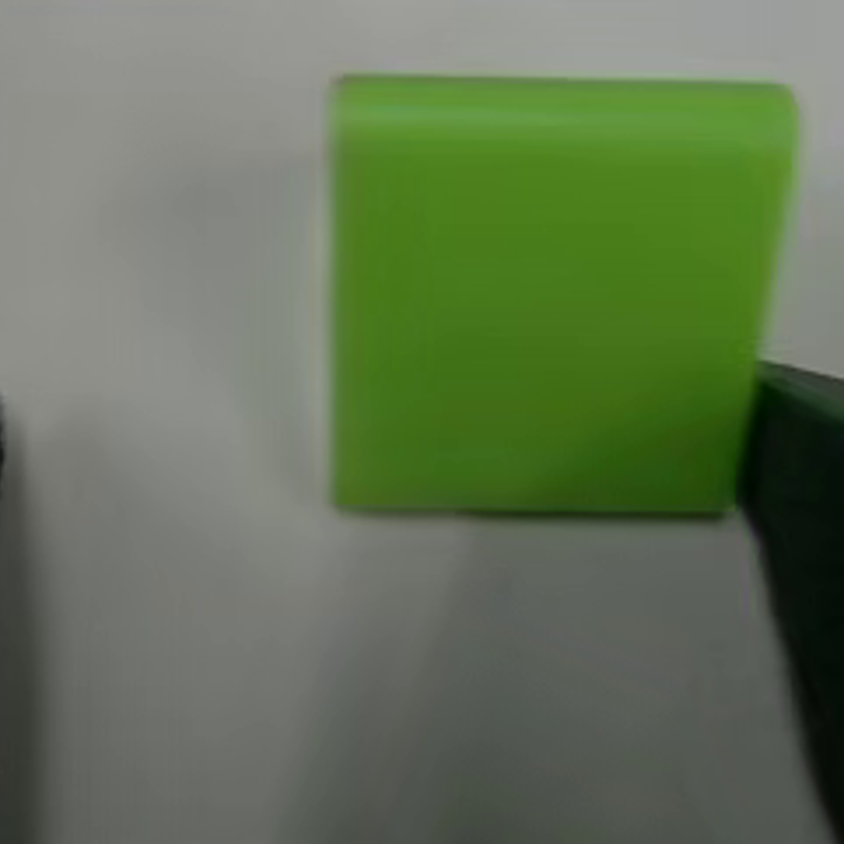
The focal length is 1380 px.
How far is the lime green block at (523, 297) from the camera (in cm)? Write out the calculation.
Real size ≈ 3.0 cm
Endpoints: (330, 297), (772, 297)
Size in the image = 772 - 330 = 442 px
Distance from the camera = focal length × real size / size in the image = 1380 × 3.0 / 442 = 9.4 cm
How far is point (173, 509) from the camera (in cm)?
9.9
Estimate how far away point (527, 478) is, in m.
0.10
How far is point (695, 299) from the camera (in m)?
0.09
